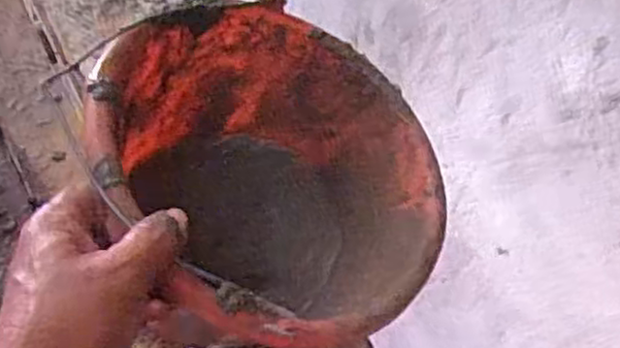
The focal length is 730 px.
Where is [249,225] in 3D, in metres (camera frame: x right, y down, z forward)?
(-0.048, 0.040, 0.576)

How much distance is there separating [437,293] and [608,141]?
558mm

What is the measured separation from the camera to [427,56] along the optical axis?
116.7cm

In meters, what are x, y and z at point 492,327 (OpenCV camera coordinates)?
(0.305, 0.258, 1.265)

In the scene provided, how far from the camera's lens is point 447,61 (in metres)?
1.130

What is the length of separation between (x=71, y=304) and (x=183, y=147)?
276 millimetres

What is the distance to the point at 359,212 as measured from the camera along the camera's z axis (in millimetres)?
543

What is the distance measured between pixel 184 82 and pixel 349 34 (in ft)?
2.706

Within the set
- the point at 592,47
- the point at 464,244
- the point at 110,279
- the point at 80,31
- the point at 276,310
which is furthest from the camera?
the point at 464,244

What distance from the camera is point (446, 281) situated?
1.332 m

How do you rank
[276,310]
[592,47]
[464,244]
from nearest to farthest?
[276,310] < [592,47] < [464,244]

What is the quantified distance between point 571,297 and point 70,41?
75.7 centimetres

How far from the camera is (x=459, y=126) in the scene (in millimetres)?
1157

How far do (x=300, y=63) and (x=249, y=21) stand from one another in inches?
1.98

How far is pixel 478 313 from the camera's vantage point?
1.288m

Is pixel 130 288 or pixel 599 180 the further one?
pixel 599 180

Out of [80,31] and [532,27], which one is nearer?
[80,31]

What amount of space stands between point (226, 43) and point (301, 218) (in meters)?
0.145

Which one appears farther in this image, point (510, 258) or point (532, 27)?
point (510, 258)

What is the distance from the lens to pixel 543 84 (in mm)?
935

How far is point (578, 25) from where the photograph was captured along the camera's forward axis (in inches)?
33.41

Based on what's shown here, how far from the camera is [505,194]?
1096 millimetres

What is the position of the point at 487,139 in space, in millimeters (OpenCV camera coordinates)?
(257, -51, 1096)
